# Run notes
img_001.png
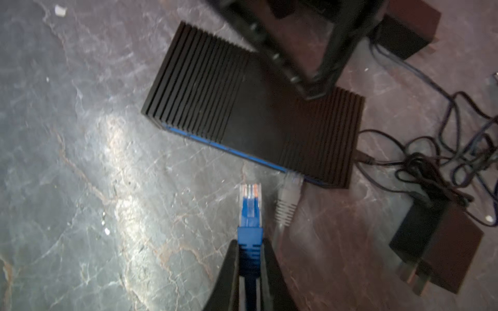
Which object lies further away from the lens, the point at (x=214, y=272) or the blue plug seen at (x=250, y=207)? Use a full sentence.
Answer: Of the point at (x=214, y=272) and the blue plug seen at (x=250, y=207), the camera is farther from the point at (x=214, y=272).
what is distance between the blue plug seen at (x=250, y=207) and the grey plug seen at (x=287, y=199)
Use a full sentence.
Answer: The Euclidean distance from the blue plug seen at (x=250, y=207) to the grey plug seen at (x=287, y=199) measures 3.7cm.
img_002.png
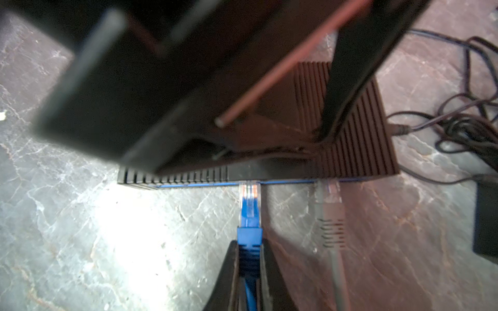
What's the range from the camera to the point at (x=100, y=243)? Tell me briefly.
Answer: The depth of the point at (x=100, y=243) is 9.8cm.
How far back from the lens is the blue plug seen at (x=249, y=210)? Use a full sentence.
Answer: The distance from the camera to the blue plug seen at (x=249, y=210) is 9.6cm.
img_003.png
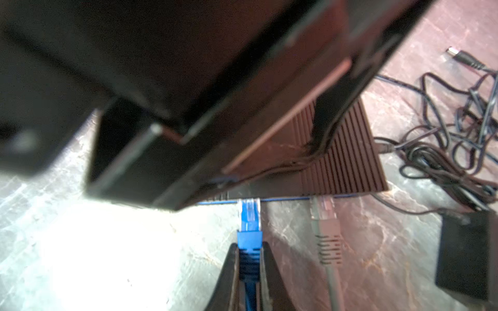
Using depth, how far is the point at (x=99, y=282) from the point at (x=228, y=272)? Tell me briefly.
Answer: Straight-line distance, the point at (x=99, y=282) to the point at (x=228, y=272): 7.0cm.
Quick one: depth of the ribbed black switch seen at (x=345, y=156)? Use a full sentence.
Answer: Looking through the camera, the ribbed black switch seen at (x=345, y=156) is about 10.0cm away.
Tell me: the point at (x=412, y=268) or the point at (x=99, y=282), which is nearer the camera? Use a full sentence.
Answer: Checking the point at (x=412, y=268) against the point at (x=99, y=282), the one with less depth is the point at (x=99, y=282).
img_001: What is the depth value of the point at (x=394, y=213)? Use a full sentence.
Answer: In camera coordinates, the point at (x=394, y=213) has a depth of 14.9cm.
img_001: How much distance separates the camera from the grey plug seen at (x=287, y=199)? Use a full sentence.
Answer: The grey plug seen at (x=287, y=199) lies at roughly 12.0cm from the camera.
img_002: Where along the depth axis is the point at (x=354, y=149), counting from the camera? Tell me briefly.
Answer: The point at (x=354, y=149) sits 9.3cm from the camera.
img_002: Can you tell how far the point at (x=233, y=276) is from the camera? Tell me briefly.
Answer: The depth of the point at (x=233, y=276) is 7.0cm.
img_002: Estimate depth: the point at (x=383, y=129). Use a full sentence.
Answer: The z-distance from the camera to the point at (x=383, y=129) is 9.6cm.
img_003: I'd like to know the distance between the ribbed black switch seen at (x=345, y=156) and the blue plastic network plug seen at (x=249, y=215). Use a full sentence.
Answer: The blue plastic network plug seen at (x=249, y=215) lies at a distance from the ribbed black switch seen at (x=345, y=156) of about 6.3cm.
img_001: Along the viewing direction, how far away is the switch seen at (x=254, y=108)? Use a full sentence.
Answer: The switch seen at (x=254, y=108) lies at roughly 11.8cm from the camera.
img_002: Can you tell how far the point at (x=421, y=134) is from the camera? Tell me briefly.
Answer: The depth of the point at (x=421, y=134) is 12.9cm.
